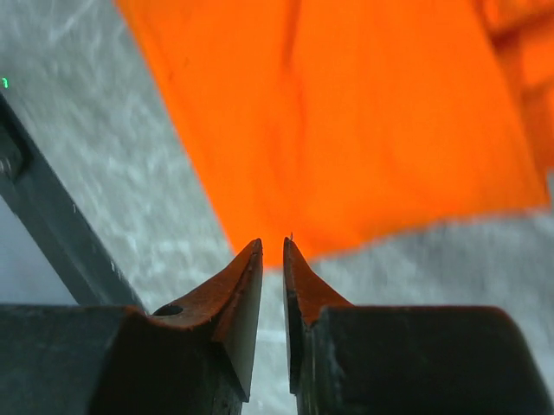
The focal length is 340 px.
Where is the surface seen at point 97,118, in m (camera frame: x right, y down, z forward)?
(-0.163, -0.076, 0.294)

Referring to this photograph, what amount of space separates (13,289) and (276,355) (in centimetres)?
47.4

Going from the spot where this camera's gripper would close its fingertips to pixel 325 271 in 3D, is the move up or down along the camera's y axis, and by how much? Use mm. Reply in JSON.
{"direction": "down", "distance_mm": 26}

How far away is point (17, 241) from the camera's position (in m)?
0.452

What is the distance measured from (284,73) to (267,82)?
0.041 ft

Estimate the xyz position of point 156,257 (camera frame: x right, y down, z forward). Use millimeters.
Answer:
(-120, 48, 318)

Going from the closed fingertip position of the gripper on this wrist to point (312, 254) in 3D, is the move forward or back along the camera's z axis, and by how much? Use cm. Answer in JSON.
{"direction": "forward", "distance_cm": 6.6}

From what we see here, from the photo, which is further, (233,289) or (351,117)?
(351,117)

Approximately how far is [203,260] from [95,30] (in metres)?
0.199

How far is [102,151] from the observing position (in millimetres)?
306

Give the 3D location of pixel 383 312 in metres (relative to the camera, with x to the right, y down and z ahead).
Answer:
(0.010, 0.011, 0.034)

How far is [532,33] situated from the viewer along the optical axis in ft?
0.432

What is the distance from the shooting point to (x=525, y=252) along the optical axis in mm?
167

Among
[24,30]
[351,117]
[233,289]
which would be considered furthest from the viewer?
[24,30]

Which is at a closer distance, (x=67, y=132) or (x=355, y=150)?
(x=355, y=150)

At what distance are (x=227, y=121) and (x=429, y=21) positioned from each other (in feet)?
0.407

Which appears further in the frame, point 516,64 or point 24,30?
point 24,30

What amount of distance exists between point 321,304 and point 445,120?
0.115 m

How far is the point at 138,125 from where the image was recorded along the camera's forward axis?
27.2 centimetres

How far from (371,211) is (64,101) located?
297mm

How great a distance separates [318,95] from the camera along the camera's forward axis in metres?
0.176

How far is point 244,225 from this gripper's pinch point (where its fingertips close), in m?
0.090

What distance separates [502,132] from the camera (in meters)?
0.143

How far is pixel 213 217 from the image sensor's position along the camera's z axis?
26.4 centimetres

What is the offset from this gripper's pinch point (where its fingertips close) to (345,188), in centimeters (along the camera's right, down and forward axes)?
(3.9, -2.8, 3.4)

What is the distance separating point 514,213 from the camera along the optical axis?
0.163m

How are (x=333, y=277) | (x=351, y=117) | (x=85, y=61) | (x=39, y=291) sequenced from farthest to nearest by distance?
(x=39, y=291) → (x=85, y=61) → (x=333, y=277) → (x=351, y=117)
